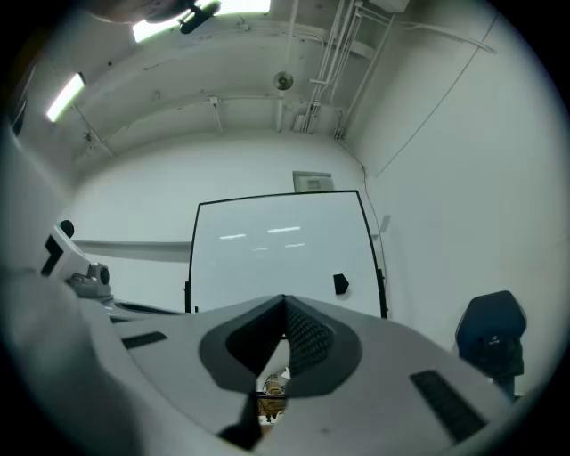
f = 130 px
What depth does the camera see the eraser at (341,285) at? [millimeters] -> 667
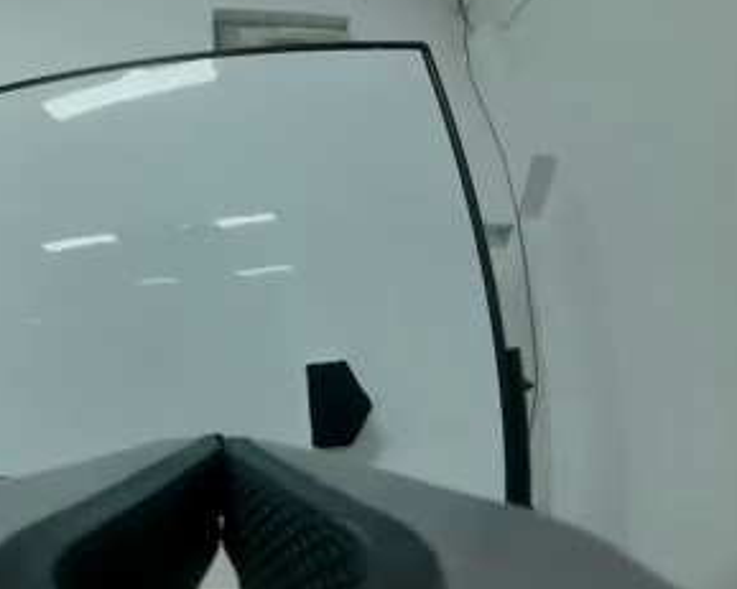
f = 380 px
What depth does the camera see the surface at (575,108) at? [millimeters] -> 1069
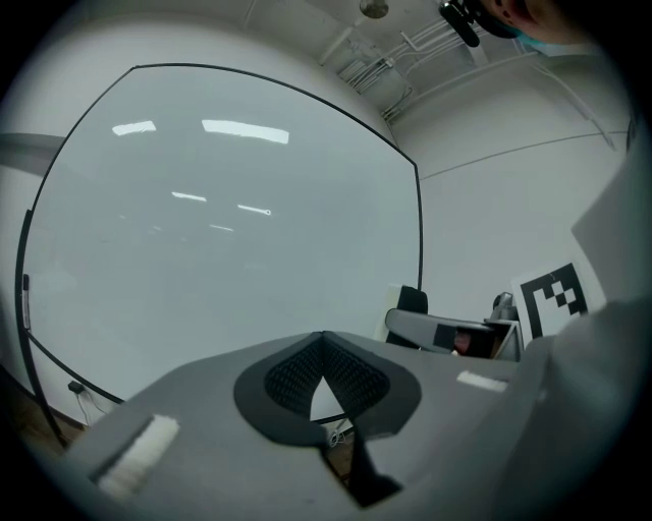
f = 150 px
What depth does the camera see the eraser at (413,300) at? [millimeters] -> 164
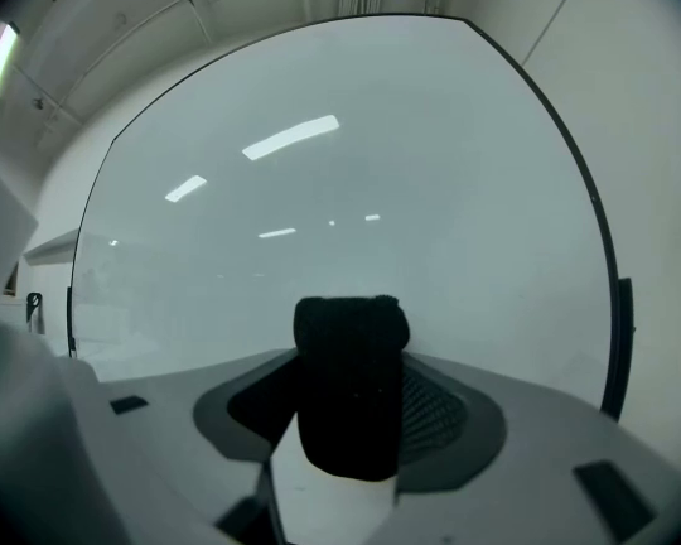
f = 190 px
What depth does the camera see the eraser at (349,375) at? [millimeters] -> 96
